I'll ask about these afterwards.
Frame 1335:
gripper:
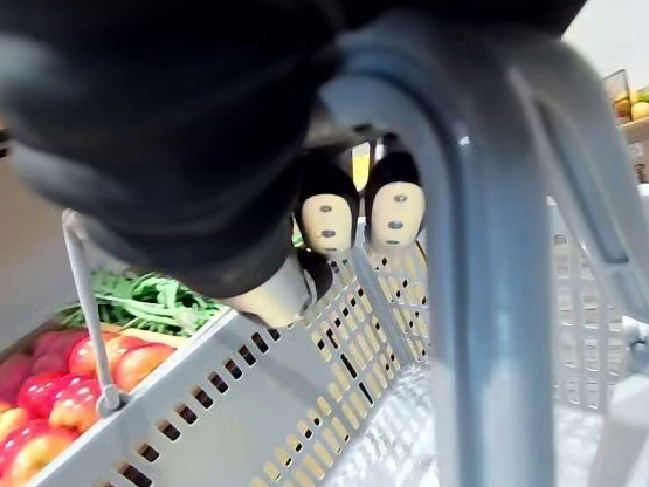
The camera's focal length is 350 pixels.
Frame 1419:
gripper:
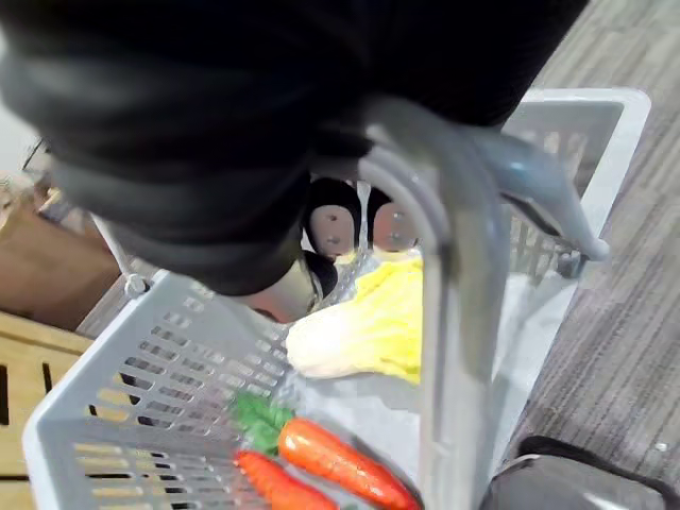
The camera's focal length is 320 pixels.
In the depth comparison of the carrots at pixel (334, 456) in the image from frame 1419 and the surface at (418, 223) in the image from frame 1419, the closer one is the surface at (418, 223) in the image from frame 1419.
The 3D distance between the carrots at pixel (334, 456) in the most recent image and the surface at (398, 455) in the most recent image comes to 6.0 centimetres.
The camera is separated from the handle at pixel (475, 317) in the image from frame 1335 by 5.0 centimetres.
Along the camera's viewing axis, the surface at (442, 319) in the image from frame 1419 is 6.6 centimetres out.
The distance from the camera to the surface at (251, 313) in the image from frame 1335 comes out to 10.3 centimetres.
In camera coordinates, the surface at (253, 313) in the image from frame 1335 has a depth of 10.3 centimetres.
